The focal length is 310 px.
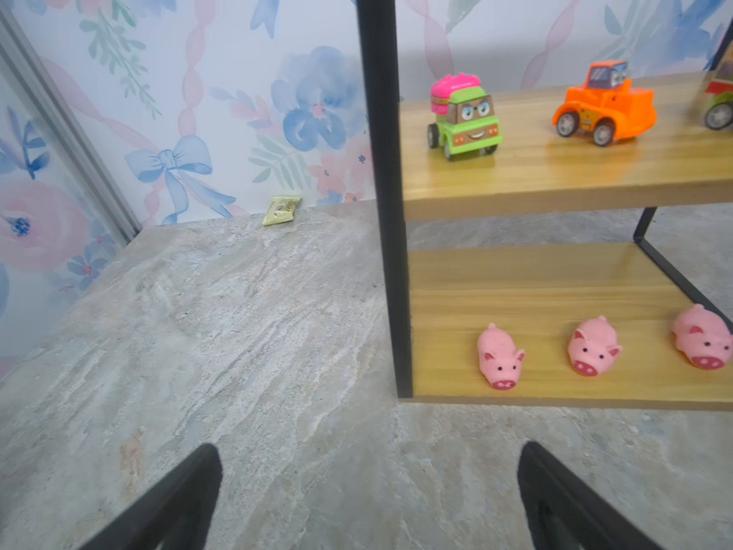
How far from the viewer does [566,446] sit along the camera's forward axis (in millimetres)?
221

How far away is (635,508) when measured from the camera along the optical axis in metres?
0.19

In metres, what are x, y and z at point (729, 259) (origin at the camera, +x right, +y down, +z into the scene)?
(0.410, -0.017, 0.342)

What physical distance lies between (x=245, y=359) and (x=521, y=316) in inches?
11.02

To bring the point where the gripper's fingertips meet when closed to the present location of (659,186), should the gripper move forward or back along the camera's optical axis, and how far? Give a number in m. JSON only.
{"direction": "forward", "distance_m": 0.041}

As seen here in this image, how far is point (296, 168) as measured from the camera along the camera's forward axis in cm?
55.1

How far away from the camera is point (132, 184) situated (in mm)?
557

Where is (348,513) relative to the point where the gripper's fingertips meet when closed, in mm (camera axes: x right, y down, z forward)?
(-12, 100, 115)

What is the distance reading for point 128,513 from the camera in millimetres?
66

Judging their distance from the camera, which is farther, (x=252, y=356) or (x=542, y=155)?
(x=252, y=356)

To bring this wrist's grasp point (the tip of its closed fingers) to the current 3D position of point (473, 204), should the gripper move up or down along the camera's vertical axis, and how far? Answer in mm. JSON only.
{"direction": "up", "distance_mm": 84}

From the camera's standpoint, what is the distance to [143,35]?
440 mm

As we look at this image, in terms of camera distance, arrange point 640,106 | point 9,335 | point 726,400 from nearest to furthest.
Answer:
point 640,106 → point 726,400 → point 9,335

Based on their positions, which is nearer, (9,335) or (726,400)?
(726,400)

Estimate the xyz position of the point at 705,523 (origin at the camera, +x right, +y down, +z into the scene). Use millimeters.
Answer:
(207, 141, 182)

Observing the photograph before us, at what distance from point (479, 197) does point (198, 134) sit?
52.7 centimetres

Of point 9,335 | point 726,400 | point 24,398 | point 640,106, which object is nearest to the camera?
point 640,106

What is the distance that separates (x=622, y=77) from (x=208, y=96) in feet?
1.72

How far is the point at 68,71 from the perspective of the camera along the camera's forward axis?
0.46m

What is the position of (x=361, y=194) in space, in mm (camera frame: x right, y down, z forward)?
(-10, -140, 581)

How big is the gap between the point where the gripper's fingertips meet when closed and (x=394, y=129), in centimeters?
11.1

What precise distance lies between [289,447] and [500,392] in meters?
0.17

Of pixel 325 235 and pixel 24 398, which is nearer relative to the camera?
pixel 24 398

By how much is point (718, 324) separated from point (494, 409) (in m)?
0.18

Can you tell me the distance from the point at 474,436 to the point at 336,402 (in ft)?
0.38

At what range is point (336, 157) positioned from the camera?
0.54 m

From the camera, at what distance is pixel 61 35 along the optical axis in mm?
438
